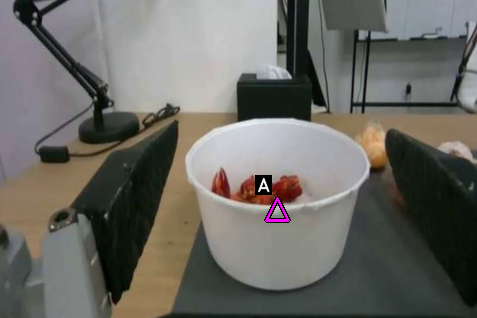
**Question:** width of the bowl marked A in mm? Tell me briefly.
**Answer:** The physical width of the bowl marked A comes out to 190 mm.

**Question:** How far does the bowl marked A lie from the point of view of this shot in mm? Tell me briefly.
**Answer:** The distance from the camera to the bowl marked A is 247 mm.

